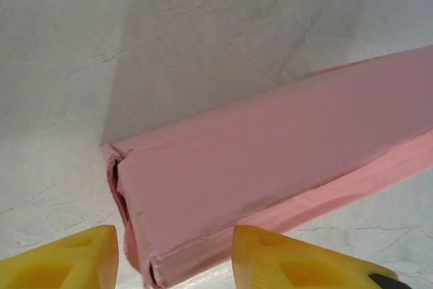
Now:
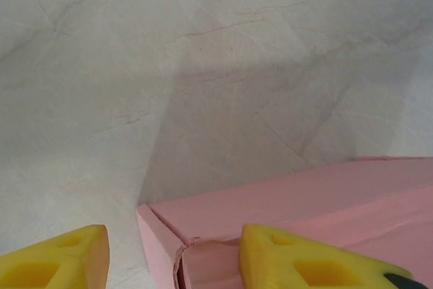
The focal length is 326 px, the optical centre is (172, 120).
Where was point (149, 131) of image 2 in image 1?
[126, 68]
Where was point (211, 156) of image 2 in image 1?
[190, 89]
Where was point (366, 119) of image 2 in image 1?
[339, 43]
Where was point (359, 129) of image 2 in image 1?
[332, 53]
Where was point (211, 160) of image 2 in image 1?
[189, 92]
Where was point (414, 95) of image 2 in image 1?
[385, 16]
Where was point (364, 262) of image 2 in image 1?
on the gripper
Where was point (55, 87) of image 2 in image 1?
[27, 30]
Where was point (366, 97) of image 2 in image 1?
[338, 20]
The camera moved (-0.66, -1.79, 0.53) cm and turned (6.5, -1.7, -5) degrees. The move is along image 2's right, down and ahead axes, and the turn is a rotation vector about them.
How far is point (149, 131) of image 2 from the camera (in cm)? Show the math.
In image 1: (126, 68)
Lens distortion: small
Without the rotation = (126, 68) rotated by (-6.5, 1.7, 5) degrees = (139, 102)
Disparity in y = 102 - 131 = -29 px
Pixels from centre = 102 - 120 = -18 px
Depth = (focal length × move down - pixels from centre × move ahead) / disparity = (326 × (-1.79) - (-18) × 0.53) / (-29) = (-583.54 - (-9.54)) / (-29) = -574 / (-29) = 19.8 cm
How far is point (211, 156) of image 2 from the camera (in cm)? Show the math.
In image 1: (190, 89)
Lens distortion: small
Without the rotation = (190, 89) rotated by (-6.5, 1.7, 5) degrees = (201, 128)
Disparity in y = 128 - 156 = -28 px
Pixels from centre = 128 - 120 = 8 px
Depth = (focal length × move down - pixels from centre × move ahead) / disparity = (326 × (-1.79) - 8 × 0.53) / (-28) = (-583.54 - 4.24) / (-28) = -587.78 / (-28) = 21.0 cm
